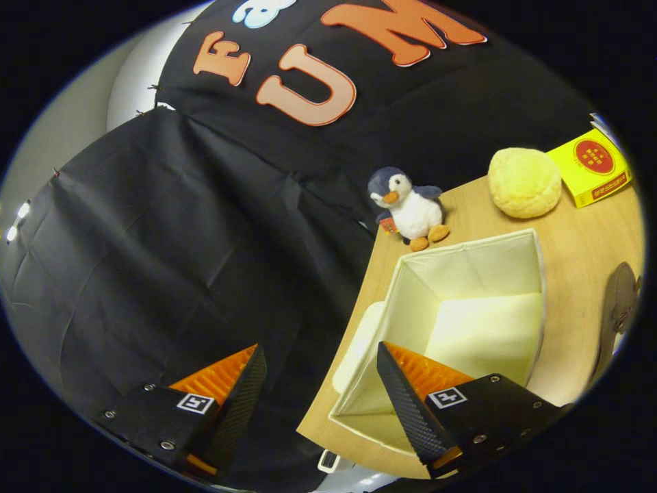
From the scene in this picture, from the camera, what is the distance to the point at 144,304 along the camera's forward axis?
0.478 meters

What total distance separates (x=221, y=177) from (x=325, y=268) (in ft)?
1.934

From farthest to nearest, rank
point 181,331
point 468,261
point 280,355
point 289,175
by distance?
point 289,175 > point 280,355 > point 181,331 > point 468,261

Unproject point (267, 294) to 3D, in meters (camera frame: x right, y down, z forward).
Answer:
(-0.205, 0.185, 0.718)

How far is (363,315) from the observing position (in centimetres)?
50.9

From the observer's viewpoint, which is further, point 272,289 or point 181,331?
point 272,289

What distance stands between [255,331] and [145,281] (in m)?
0.402

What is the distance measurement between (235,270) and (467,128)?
2.842 feet

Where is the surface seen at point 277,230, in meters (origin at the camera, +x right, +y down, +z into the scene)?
(-0.193, -0.071, 0.836)

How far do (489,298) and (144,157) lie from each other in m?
1.129

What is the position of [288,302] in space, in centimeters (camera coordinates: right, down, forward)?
(-14.0, 22.7, 75.5)

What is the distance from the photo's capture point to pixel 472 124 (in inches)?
17.04

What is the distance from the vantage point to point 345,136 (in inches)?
26.41

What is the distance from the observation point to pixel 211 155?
73.7cm

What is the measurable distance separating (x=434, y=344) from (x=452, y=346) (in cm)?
3.6

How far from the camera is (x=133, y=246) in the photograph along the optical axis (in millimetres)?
503

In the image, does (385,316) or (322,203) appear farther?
(322,203)

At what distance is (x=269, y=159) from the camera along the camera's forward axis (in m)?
0.825

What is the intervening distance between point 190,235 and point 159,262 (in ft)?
0.483

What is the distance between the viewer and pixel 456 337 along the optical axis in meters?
0.287

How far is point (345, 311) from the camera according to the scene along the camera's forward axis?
0.914 meters

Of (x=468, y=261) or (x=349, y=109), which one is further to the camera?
(x=349, y=109)

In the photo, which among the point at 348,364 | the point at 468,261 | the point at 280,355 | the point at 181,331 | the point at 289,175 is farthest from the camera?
the point at 289,175
